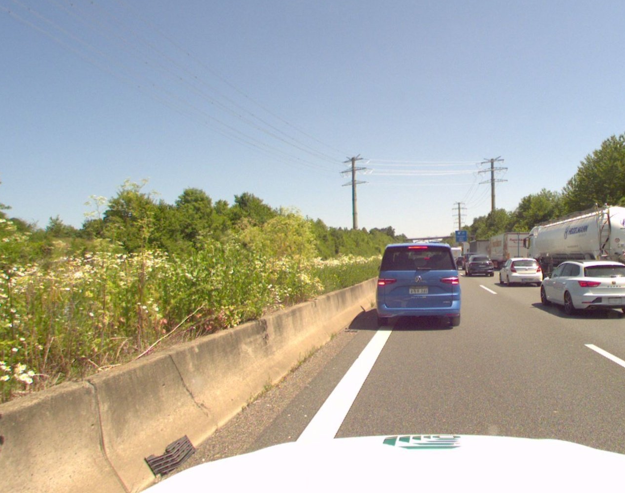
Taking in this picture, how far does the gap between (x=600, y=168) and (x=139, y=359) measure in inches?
2276

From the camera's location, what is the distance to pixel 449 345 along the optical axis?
310 inches

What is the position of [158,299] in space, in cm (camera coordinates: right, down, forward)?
(-148, 53, 523)

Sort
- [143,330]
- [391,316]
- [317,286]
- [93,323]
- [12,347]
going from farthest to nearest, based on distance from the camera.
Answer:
[391,316] → [317,286] → [143,330] → [93,323] → [12,347]

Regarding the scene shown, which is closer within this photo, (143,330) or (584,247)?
(143,330)

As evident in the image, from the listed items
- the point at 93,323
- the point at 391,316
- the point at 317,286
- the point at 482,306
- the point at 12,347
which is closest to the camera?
the point at 12,347

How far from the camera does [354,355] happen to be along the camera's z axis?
7516mm

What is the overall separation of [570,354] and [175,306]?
5570 millimetres

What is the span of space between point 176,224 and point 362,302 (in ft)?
130

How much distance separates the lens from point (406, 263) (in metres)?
10.2

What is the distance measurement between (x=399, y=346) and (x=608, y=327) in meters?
4.84

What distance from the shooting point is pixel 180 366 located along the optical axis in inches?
171

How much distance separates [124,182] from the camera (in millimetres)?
4398

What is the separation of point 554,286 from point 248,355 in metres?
10.3

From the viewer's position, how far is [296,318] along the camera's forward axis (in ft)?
25.1

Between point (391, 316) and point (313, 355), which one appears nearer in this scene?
point (313, 355)

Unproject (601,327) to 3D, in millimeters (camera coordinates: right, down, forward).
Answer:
(6083, 1695, 9027)

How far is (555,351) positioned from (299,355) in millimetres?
3958

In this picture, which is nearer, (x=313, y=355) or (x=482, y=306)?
(x=313, y=355)

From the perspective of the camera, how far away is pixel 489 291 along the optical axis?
65.1ft

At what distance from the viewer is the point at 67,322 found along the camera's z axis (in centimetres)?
418

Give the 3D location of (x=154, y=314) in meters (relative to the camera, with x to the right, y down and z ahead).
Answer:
(-1.44, 0.65, 4.98)

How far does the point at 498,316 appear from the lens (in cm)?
1156
